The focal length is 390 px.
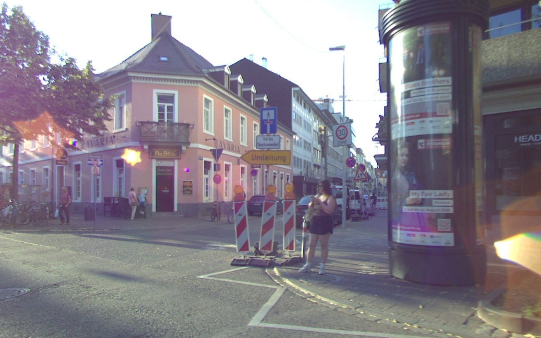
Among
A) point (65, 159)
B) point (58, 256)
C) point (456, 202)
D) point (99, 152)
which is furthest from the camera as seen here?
point (65, 159)

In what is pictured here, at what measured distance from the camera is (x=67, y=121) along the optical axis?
70.2 feet

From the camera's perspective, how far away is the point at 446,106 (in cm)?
600

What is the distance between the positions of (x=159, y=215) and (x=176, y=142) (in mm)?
4241

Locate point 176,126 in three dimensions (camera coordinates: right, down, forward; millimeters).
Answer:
(-5459, -2393, 22624)

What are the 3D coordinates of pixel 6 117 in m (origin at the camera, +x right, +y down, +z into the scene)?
(-13.68, -2.60, 20.25)

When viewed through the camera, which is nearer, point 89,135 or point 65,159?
point 89,135

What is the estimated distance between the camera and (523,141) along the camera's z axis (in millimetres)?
9852

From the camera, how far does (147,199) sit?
22.8 meters

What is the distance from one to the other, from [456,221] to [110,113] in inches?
915

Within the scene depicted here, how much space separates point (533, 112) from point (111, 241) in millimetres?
12681

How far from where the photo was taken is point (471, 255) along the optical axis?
5.84 m

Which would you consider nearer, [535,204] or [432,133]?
[432,133]

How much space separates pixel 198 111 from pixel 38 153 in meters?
17.5

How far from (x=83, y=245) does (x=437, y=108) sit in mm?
10473

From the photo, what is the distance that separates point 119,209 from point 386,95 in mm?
18795

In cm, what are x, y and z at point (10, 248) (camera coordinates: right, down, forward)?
(-743, 221, 1102)

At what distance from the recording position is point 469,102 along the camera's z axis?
5.96 meters

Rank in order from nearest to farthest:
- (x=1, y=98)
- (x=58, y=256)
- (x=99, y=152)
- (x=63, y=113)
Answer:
(x=58, y=256) → (x=1, y=98) → (x=63, y=113) → (x=99, y=152)

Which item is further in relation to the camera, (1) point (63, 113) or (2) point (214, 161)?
(2) point (214, 161)

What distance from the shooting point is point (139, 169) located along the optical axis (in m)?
22.9

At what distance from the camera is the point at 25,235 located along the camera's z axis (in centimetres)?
1546

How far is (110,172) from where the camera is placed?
958 inches
